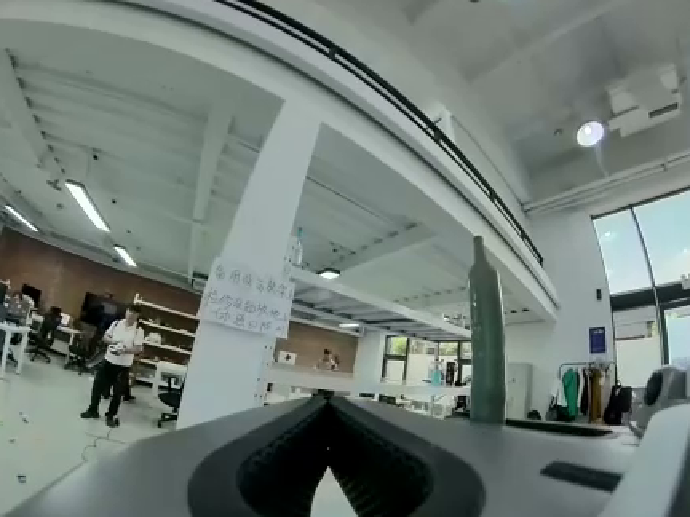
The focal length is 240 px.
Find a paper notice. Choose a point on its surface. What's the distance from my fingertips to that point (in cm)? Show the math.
Where the fingertips would meet: at (345, 391), depth ~ 11.0 cm
Paper notice: at (241, 299), depth ~ 73.4 cm
Forward = object depth - fingertip depth = 73.4 - 11.0 = 62.4 cm
Right of the fingertips ~ -28.1 cm
Down from the fingertips ~ 0.5 cm
Distance = sqrt(forward**2 + right**2 + down**2) = sqrt(62.4**2 + (-28.1)**2 + 0.5**2) = 68.4 cm
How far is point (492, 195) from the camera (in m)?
2.823
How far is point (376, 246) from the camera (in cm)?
269.1
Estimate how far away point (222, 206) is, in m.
2.415
